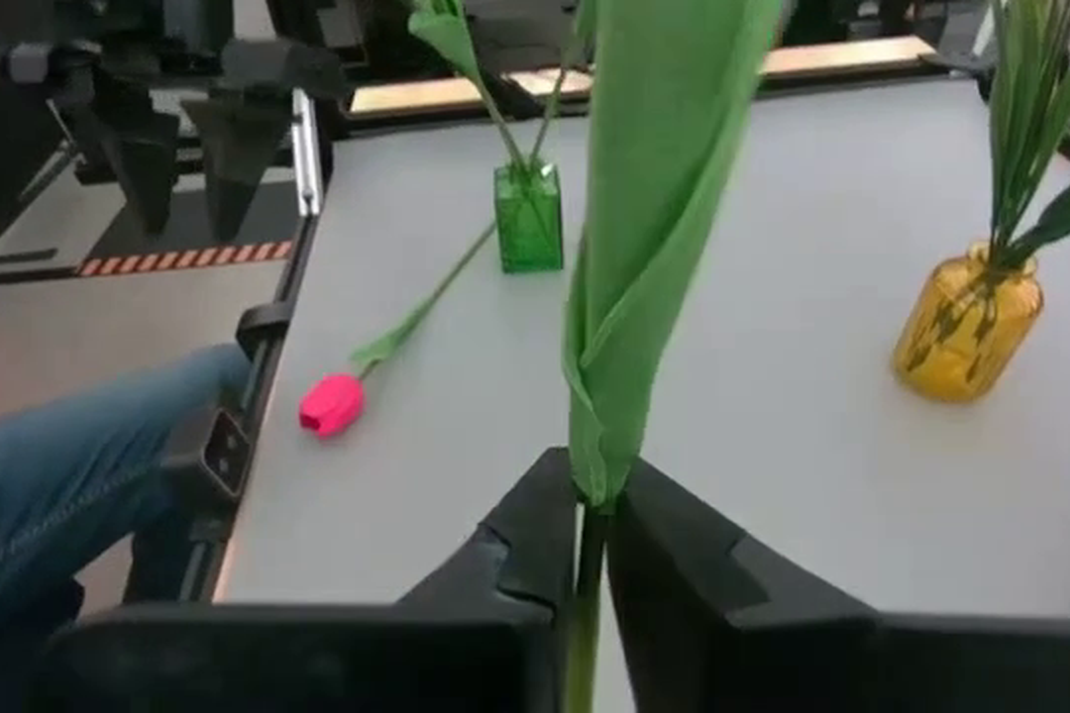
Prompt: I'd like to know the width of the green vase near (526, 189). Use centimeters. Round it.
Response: The green vase near (526, 189): about 5 centimeters.

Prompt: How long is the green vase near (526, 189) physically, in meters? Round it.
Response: It measures roughly 0.08 meters.

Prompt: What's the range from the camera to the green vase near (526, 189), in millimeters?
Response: I'd estimate 494 millimeters.

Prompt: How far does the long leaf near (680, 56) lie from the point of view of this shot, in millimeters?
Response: Approximately 61 millimeters.

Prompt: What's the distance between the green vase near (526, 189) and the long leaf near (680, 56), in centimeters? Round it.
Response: About 45 centimeters, straight-line.

